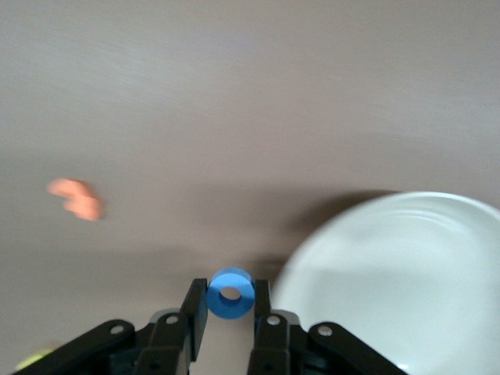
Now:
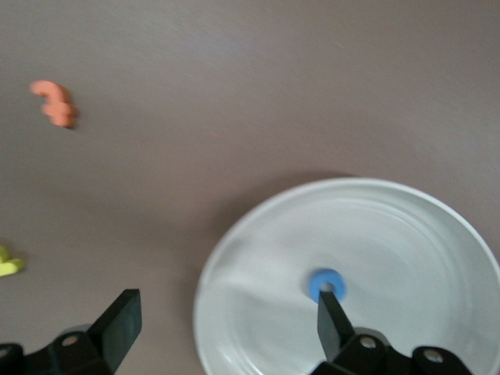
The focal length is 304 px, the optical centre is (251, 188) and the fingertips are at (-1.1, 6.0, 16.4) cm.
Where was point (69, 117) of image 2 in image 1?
[97, 209]
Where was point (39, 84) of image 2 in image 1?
[58, 184]
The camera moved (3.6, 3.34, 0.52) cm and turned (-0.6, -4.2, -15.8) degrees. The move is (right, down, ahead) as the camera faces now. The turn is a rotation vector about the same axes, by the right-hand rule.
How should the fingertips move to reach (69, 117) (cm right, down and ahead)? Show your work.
In image 1: (97, 209)
Lens distortion: small
With the camera's turn undone = (97, 209) rotated by (0.6, 4.2, 15.8) degrees = (124, 167)
Parallax in x = 124 - 69 = 55 px
Pixels from centre = 124 - 251 = -127 px
Depth = (focal length * move right - pixels from centre * move ahead) / parallax = (304 * 3.6 - (-127) * 0.52) / 55 = (1094.4 - (-66.04)) / 55 = 1160.44 / 55 = 21.1 cm
Right of the camera: about -12.8 cm
Down from the camera: about -5.0 cm
Offset = (right, down, depth) - fingertips = (-12.8, -5.0, 21.1) - (-1.1, 6.0, 16.4) = (-11.7, -11.0, 4.7) cm
If I closed now, would that point be between the fingertips? no
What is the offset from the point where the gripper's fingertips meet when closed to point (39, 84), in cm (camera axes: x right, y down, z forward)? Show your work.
In image 1: (58, 184)
Lens distortion: small
With the camera's turn undone = (58, 184) rotated by (0.6, 4.2, 15.8) degrees = (96, 134)
Parallax in x = 96 - 39 = 57 px
Pixels from centre = 96 - 251 = -155 px
Depth = (focal length * move right - pixels from centre * move ahead) / parallax = (304 * 3.6 - (-155) * 0.52) / 57 = (1094.4 - (-80.6)) / 57 = 1175 / 57 = 20.6 cm
Right of the camera: about -14.7 cm
Down from the camera: about -7.1 cm
Offset = (right, down, depth) - fingertips = (-14.7, -7.1, 20.6) - (-1.1, 6.0, 16.4) = (-13.6, -13.1, 4.2) cm
If I closed now, would that point be between the fingertips? no
